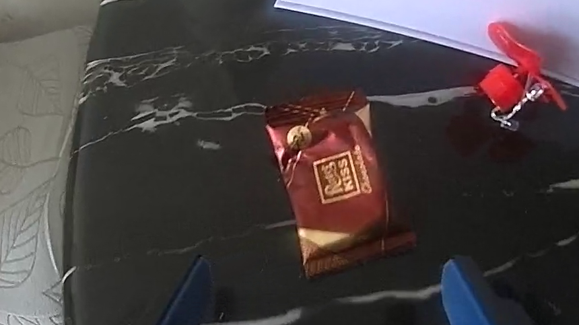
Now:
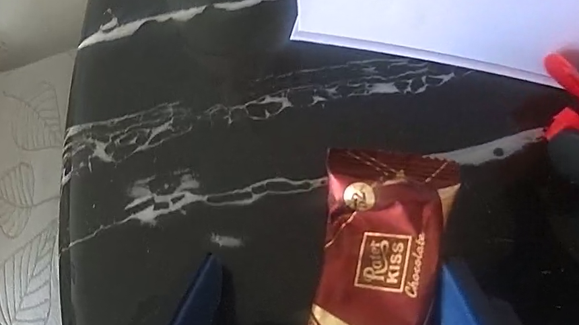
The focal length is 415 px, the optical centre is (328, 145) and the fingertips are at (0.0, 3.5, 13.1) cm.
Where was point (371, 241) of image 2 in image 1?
[321, 166]
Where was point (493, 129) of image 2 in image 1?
[430, 83]
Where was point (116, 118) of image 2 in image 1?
[130, 56]
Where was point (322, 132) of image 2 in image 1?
[290, 75]
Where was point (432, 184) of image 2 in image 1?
[349, 110]
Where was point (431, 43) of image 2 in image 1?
[386, 16]
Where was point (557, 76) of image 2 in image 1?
[492, 44]
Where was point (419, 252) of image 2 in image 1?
[360, 159]
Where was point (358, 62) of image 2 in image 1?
[326, 27]
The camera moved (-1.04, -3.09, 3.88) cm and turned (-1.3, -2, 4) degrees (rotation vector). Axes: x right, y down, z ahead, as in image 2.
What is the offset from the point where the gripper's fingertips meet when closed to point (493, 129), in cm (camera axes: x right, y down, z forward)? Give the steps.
In image 1: (430, 83)
Lens distortion: small
With the camera's turn undone = (430, 83) rotated by (1.3, 2, -4) degrees = (441, 65)
Parallax in y = 65 - 129 = -64 px
Pixels from centre = 65 - 145 = -80 px
Depth = (focal length · move down - pixels from centre · move ahead) / parallax = (415 · (-3.09) - (-80) · 3.88) / (-64) = (-1282.35 - (-310.4)) / (-64) = -971.95 / (-64) = 15.2 cm
Right of the camera ≈ 6.4 cm
Down from the camera ≈ -0.6 cm
Offset = (right, down, depth) - fingertips = (6.4, -0.6, 15.2) - (0.0, 3.5, 13.1) = (6.4, -4.1, 2.1) cm
Would the fingertips close on that exact spot? no
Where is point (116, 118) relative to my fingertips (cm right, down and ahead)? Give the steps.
In image 1: (130, 56)
Lens distortion: too large to triangulate
Depth ≈ 14.8 cm
Right of the camera ≈ -8.3 cm
Down from the camera ≈ -1.0 cm
Offset = (right, down, depth) - fingertips = (-8.3, -1.0, 14.8) - (0.0, 3.5, 13.1) = (-8.3, -4.5, 1.7) cm
Would the fingertips close on that exact spot? no
